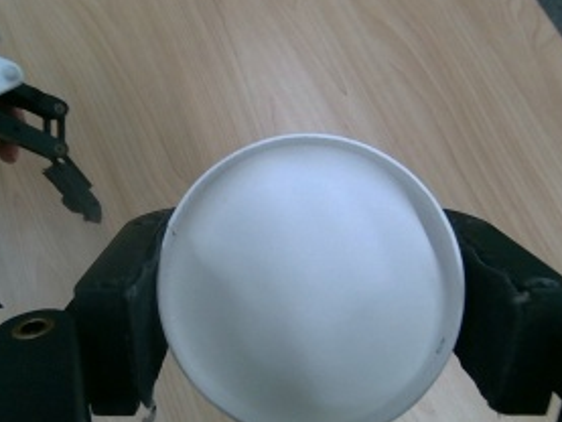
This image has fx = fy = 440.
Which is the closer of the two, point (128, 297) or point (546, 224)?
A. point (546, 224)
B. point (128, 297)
B
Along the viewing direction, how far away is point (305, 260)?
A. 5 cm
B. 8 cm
B
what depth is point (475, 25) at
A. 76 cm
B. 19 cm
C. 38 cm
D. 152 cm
C
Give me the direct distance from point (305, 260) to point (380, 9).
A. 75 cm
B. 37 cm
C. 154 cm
B
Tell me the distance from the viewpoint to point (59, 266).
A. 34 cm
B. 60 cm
A
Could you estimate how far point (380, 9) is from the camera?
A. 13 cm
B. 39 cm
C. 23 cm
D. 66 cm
B
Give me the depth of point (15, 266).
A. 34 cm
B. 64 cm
A
